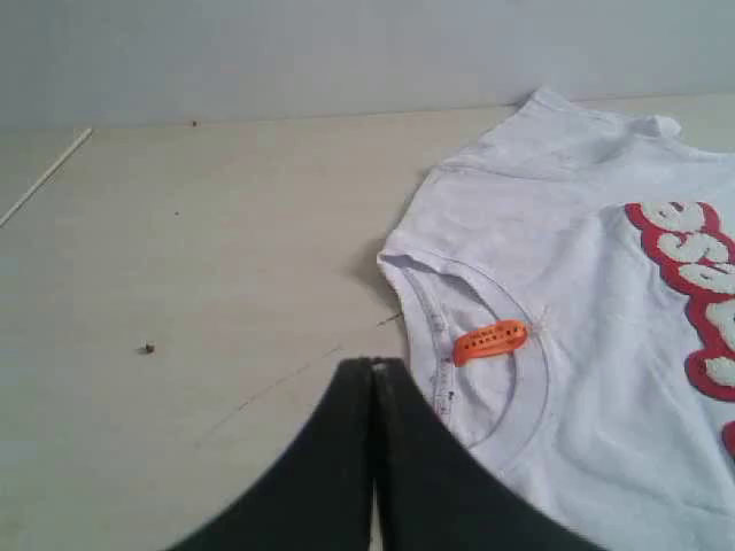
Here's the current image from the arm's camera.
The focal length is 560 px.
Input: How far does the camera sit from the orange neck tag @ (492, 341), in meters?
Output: approx. 0.351 m
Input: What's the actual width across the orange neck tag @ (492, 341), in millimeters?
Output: approx. 19 mm
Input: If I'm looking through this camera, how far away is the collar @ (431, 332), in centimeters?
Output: approx. 37.4 cm
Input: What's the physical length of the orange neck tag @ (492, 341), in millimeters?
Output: approx. 52 mm
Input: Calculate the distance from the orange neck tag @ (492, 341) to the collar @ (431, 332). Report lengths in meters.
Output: approx. 0.042 m
